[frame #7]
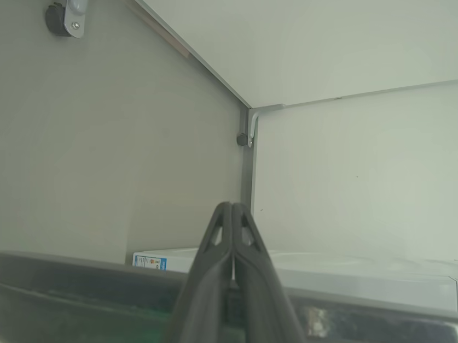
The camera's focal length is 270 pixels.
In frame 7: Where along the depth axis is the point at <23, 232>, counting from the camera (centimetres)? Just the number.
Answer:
47.1
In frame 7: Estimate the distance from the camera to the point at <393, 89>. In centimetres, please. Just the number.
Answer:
96.1
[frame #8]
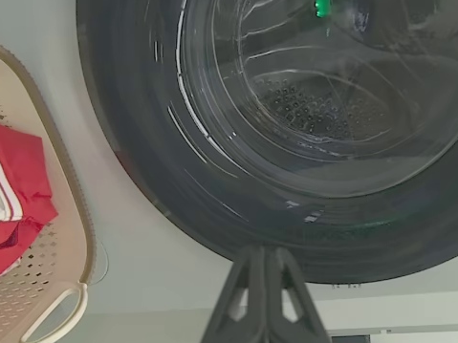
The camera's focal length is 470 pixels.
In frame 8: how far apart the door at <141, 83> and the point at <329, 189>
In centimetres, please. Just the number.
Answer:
21.9
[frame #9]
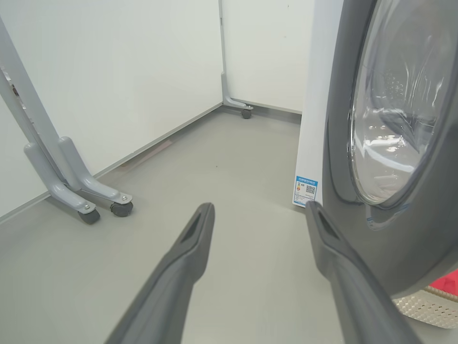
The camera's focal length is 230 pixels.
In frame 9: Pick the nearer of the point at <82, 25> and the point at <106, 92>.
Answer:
point at <82, 25>
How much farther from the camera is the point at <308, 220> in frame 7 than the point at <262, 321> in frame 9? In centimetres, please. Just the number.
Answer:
54.9
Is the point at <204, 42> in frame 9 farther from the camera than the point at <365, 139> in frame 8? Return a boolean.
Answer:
true
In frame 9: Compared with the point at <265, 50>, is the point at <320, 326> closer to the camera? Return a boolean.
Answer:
true
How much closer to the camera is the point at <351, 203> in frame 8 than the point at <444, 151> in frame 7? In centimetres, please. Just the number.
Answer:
34.7
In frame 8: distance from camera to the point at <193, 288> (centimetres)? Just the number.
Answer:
58.2
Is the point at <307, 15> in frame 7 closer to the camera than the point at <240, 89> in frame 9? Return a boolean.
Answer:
true
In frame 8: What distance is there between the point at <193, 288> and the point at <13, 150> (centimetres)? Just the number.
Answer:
25.9
